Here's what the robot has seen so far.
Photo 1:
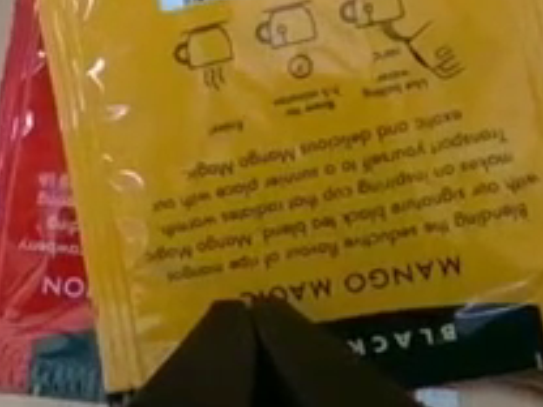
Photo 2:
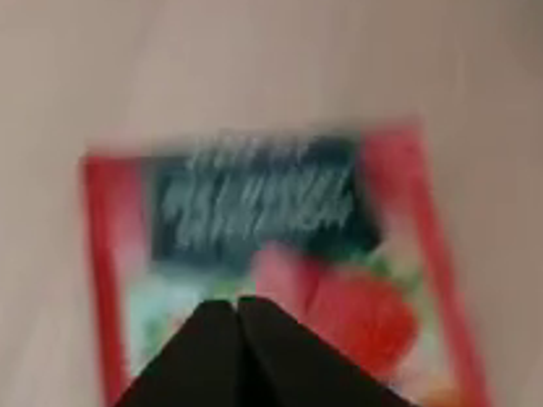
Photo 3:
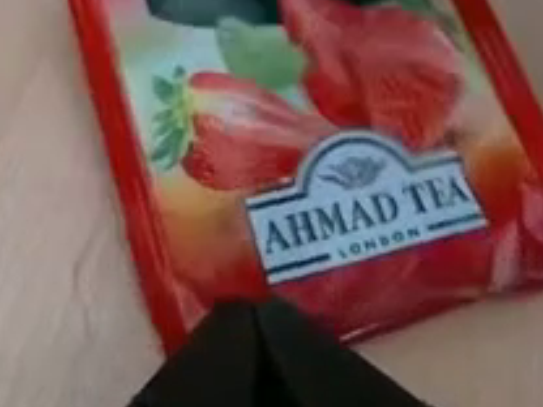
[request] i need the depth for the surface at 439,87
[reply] 0.108 m
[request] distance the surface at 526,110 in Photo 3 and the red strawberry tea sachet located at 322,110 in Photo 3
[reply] 0.026 m
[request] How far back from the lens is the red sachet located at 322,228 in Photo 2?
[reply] 0.159 m
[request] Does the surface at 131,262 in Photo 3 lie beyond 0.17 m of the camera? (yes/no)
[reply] no
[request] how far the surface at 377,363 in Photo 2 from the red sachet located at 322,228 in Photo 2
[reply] 0.027 m
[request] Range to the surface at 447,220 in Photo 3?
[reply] 0.100 m
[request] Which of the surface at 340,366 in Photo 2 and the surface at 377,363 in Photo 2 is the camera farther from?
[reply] the surface at 377,363 in Photo 2
